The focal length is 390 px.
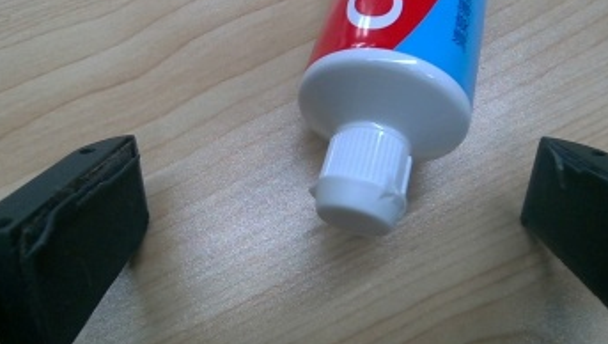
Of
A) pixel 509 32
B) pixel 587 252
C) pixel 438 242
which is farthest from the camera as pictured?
pixel 509 32

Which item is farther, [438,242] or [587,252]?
[438,242]

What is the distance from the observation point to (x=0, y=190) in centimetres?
10.1

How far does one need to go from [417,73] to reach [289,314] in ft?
0.198

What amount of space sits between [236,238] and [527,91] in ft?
0.306

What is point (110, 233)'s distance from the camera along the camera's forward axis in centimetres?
7.4

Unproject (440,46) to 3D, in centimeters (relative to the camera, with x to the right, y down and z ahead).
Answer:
(2.6, -2.4, 7.3)

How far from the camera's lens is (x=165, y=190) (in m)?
0.101

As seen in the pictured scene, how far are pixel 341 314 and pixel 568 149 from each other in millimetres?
59

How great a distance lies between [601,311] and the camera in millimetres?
91

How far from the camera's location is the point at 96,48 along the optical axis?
0.380ft

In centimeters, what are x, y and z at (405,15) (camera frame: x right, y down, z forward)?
(2.0, -3.1, 7.5)

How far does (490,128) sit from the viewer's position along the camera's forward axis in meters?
0.107

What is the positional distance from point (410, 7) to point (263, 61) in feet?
0.169

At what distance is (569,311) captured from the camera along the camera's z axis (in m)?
0.091

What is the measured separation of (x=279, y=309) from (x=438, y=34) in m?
0.069

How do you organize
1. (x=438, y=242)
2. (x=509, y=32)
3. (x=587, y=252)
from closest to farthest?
1. (x=587, y=252)
2. (x=438, y=242)
3. (x=509, y=32)

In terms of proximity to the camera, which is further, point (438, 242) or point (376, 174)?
point (438, 242)

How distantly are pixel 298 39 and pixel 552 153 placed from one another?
7.6 centimetres

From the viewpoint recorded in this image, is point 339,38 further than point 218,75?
No

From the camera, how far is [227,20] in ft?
0.393

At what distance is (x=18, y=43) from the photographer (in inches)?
4.58

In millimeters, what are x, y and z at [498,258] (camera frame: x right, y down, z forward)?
(48, 21, 95)
